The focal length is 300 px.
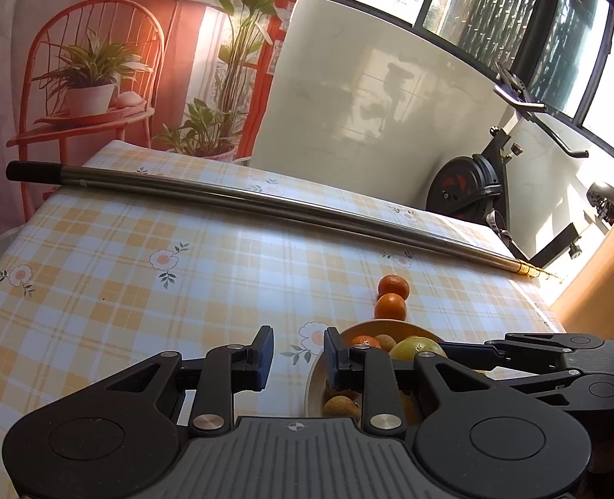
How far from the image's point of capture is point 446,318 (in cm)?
35.7

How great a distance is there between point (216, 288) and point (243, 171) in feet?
0.897

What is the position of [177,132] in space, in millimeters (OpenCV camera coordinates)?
(-427, -393, 882)

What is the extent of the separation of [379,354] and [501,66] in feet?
4.912

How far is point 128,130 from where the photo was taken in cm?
71.5

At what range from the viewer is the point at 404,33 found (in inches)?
43.17

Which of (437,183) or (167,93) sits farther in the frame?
(437,183)

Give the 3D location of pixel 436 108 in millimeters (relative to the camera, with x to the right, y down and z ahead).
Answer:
(685, -746, 1357)

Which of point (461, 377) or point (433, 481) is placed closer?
point (433, 481)

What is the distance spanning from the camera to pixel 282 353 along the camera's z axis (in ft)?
0.823

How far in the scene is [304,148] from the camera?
56.99 inches

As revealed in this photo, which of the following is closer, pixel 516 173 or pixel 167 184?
pixel 167 184

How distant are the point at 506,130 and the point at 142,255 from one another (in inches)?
55.33

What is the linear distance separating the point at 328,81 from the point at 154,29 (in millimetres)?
864

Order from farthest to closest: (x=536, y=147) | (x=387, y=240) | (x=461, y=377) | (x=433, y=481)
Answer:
(x=536, y=147)
(x=387, y=240)
(x=461, y=377)
(x=433, y=481)

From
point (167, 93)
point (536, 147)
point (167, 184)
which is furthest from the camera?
point (536, 147)

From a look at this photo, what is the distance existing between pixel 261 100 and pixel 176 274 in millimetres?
999

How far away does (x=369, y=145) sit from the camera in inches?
58.43

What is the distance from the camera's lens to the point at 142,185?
1.138 feet

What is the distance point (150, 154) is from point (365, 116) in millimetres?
1187

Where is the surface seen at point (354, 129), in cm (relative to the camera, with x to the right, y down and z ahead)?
(23.9, -60.6, 141.9)

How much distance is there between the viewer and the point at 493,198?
1.100m

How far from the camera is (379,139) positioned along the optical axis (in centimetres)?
146.4
